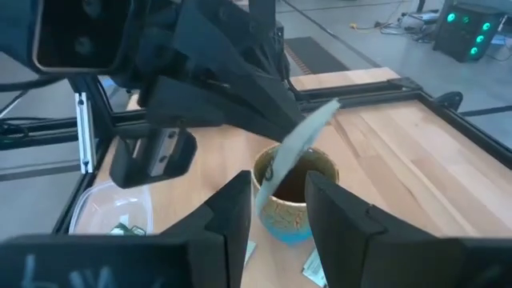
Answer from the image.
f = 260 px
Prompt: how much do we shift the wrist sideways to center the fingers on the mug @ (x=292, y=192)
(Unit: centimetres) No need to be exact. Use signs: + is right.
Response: +4

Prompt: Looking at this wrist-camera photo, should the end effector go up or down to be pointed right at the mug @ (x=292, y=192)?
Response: down

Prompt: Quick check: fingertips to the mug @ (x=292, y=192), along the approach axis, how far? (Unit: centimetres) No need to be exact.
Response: 21

